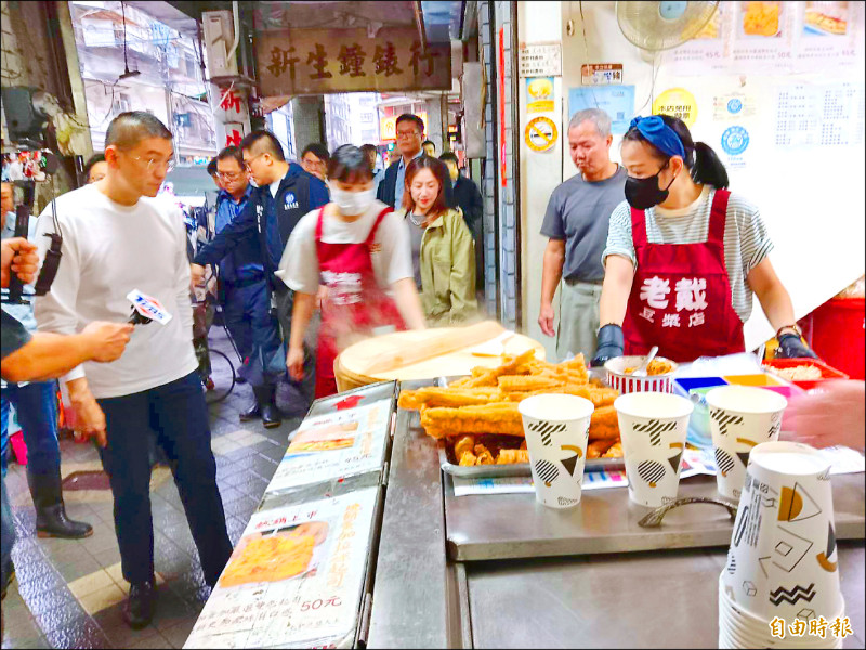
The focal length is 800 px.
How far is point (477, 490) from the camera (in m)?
2.765
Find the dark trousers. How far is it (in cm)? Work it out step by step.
Location: (184, 464)
Edge pixels: (152, 388), (208, 583)
Span in the image = √((208 − 152)² + (583 − 388)²) = 203 px
Physical span ≈ 70.0 cm
Distance from the camera = focal length × physical span ÷ span in the image = 800 × 70.0 ÷ 203 = 275.9 cm
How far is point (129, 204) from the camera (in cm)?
229.2
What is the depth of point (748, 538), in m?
2.077
